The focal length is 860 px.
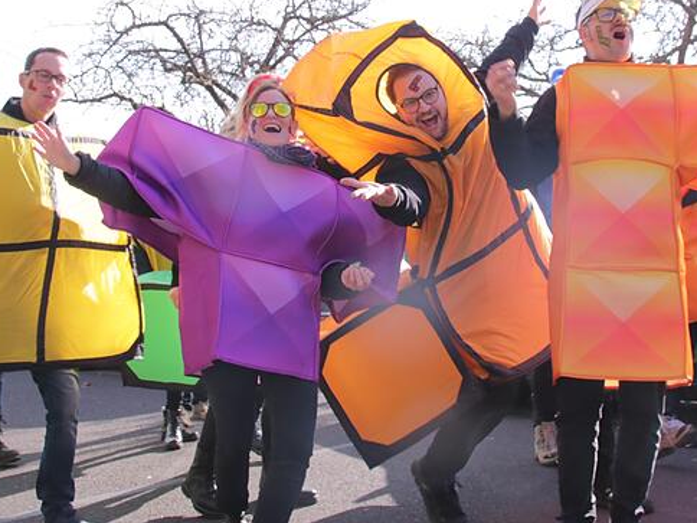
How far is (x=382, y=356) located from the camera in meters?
3.55

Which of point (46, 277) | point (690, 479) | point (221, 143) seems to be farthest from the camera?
point (690, 479)

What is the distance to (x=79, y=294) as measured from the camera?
3543 millimetres

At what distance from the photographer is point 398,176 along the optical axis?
3297 millimetres

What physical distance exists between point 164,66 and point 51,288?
15.8 metres

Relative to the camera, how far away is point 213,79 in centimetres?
1832

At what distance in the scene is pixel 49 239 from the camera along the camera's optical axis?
3484mm

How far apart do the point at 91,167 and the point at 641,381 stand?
1972 mm

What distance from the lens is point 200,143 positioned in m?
2.94

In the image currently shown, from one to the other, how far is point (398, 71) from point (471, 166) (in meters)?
0.47

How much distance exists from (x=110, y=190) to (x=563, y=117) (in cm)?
157

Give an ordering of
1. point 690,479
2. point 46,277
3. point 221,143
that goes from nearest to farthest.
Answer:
point 221,143
point 46,277
point 690,479

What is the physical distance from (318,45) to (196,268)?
3.65 feet

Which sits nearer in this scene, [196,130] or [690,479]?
[196,130]

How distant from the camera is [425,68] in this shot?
336 centimetres

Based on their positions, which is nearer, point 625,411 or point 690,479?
point 625,411

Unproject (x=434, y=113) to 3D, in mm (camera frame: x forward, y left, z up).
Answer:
(3305, -327, 567)

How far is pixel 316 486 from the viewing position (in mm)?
4461

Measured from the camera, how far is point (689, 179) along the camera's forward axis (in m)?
3.11

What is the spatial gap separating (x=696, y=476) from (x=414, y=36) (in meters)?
2.66

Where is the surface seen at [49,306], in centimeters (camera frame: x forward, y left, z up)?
(346, 121, -18)

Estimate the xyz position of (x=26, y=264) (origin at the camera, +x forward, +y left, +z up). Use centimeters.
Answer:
(344, 130, -1)
